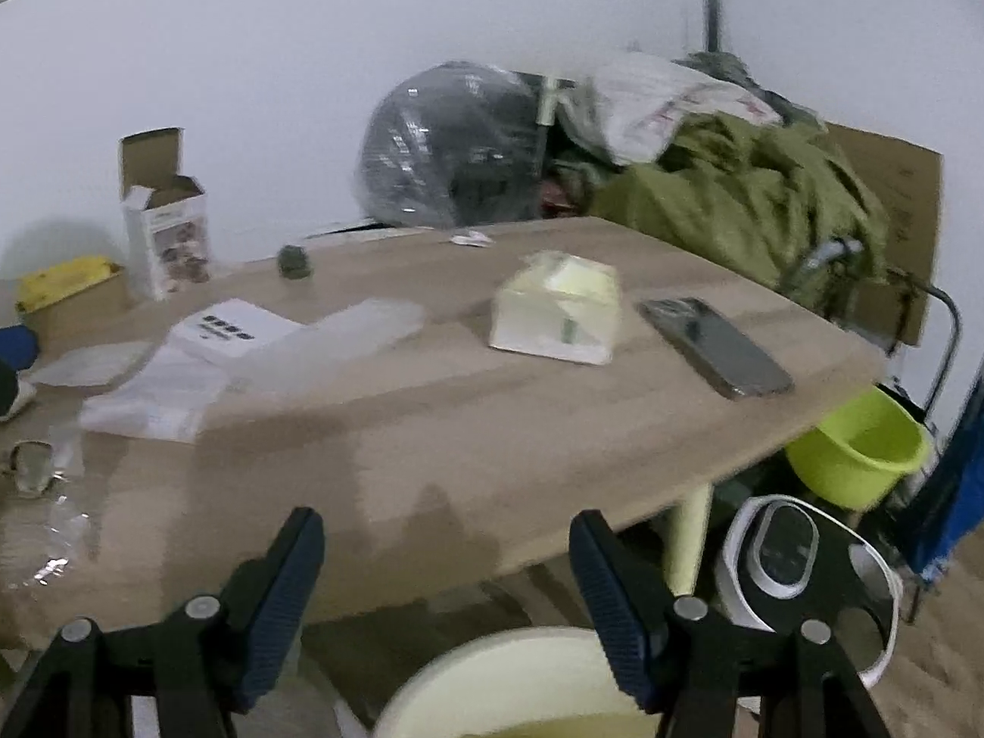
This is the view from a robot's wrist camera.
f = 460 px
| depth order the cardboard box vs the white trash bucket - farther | The cardboard box. |
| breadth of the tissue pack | 9.5 cm. |
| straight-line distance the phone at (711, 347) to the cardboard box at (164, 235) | 60.1 cm. |
